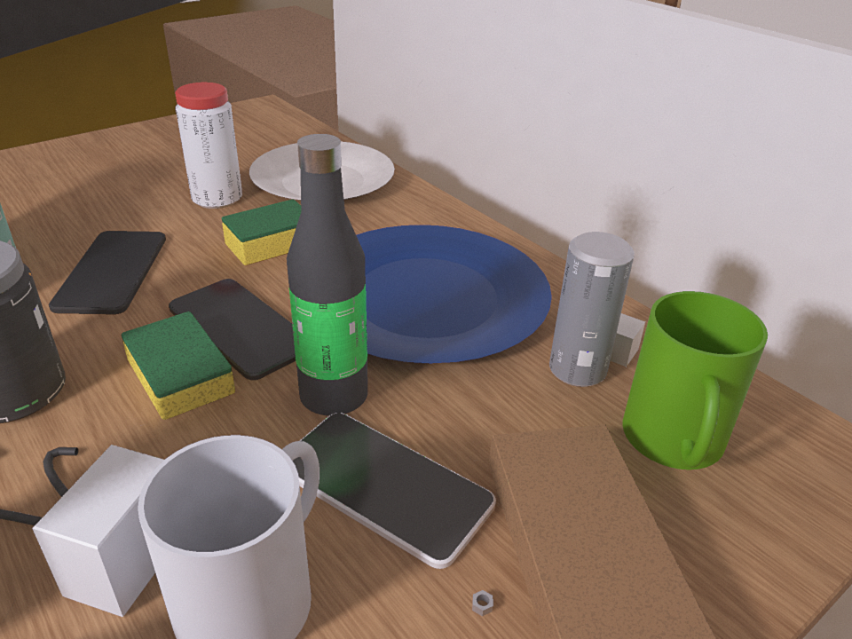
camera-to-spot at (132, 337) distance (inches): 25
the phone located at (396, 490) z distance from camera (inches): 21
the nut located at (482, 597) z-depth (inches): 19
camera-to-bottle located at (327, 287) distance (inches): 21
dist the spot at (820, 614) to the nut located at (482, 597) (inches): 9
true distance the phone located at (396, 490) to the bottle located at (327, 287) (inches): 6
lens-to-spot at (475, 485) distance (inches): 21
